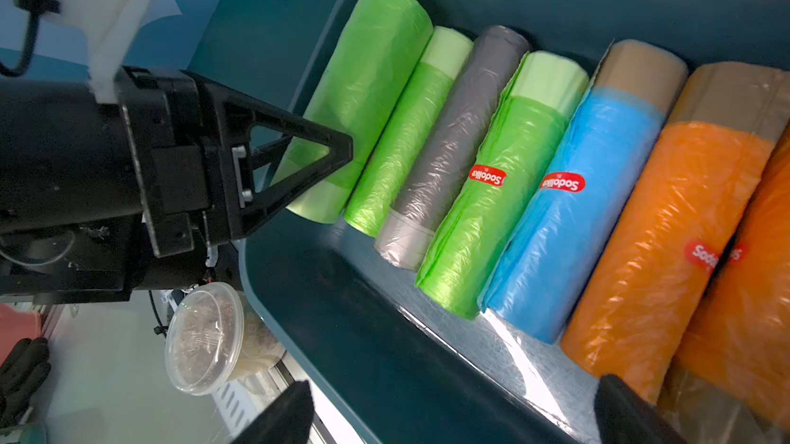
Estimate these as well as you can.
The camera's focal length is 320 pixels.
If the arm must approach the blue roll seen at (558, 241) from the side without crossing over the grey roll seen at (432, 187) in the image, should it come from the right or left?
(A) left
(B) right
Answer:
(B) right
Splitting the image with a vertical line between the blue roll seen at (558, 241) and the grey roll seen at (432, 187), is the blue roll seen at (558, 241) in the right or left part?
(A) left
(B) right
Answer:
(B) right
